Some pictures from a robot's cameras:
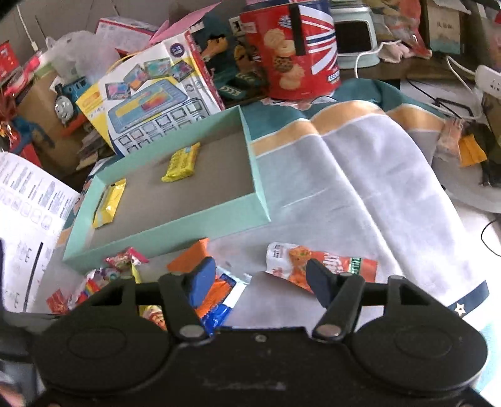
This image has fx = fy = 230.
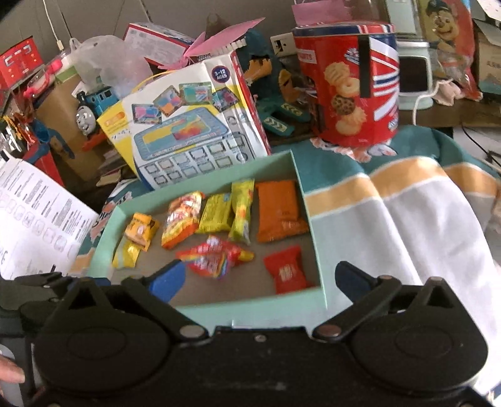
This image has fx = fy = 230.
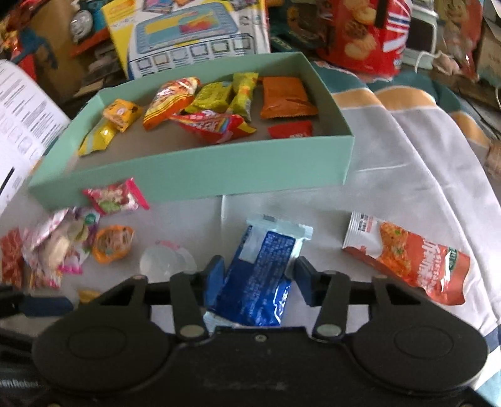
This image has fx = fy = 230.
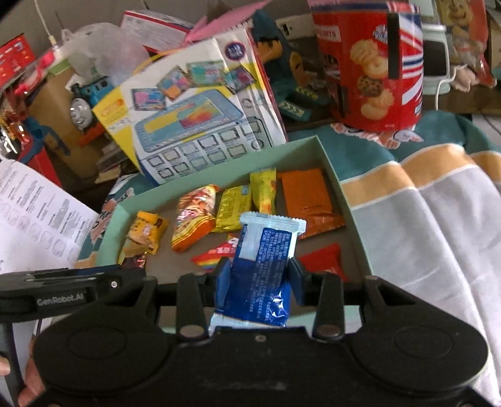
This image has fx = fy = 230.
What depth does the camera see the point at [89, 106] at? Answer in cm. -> about 47.5 cm
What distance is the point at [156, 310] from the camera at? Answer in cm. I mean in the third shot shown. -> about 15.4 cm
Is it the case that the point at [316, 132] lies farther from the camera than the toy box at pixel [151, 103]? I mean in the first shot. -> no
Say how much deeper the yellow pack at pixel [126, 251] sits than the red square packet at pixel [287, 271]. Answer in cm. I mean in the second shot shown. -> about 11.2 cm
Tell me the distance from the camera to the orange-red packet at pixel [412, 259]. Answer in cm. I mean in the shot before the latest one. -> about 14.9 cm
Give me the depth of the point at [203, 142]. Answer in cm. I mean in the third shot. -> about 26.8 cm
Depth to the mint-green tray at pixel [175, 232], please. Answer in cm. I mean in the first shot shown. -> about 28.4 cm
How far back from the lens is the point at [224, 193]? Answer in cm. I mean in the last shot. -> about 35.8 cm
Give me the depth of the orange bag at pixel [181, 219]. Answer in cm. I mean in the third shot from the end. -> about 36.2 cm
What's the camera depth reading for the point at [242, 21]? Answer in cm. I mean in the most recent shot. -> about 45.4 cm
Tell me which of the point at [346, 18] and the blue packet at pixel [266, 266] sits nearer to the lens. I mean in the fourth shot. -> the blue packet at pixel [266, 266]
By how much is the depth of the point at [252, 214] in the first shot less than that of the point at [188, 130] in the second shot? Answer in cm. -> 13.2 cm
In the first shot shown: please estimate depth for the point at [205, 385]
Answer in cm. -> about 3.7 cm
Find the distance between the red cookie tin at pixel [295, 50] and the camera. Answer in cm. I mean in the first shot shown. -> about 36.3 cm
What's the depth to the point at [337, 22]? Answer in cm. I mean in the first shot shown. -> about 41.4 cm
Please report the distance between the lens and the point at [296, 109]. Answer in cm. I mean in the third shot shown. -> about 27.1 cm
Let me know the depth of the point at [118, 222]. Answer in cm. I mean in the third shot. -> about 21.1 cm
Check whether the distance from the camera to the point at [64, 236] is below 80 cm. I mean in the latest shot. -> yes
